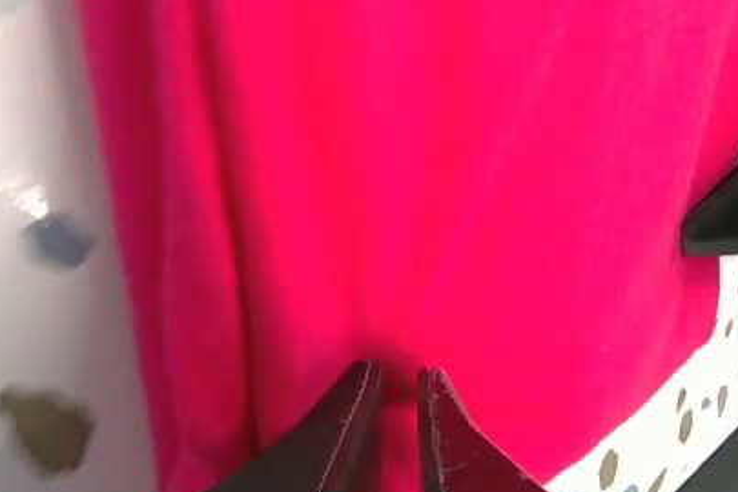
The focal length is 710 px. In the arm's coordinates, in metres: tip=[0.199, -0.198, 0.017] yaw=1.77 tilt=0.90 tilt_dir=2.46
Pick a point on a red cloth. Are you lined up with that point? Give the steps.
Red cloth: at (427, 70)
Spot straight below the gripper: (393, 378)
Offset right in the image ≈ 0.014 m
Offset up in the image ≈ 0.061 m
Image right, in the arm's axes = (cos(yaw), sin(yaw)) = (cos(1.77), sin(1.77)) = (-0.198, 0.980)
Image up, in the arm's axes = (-sin(yaw), cos(yaw)) = (-0.980, -0.198)
Move = offset right × image right + offset up × image up = 0.014 × (-0.198, 0.980) + 0.061 × (-0.980, -0.198) = (-0.063, 0.002) m
Target = tip + move = (0.199, -0.198) + (-0.063, 0.002) = (0.136, -0.196) m
Distance to move = √((-0.063)² + 0.002²) = 0.063 m
Lined up (within 0.02 m)? 0.063 ≥ 0.02, so no
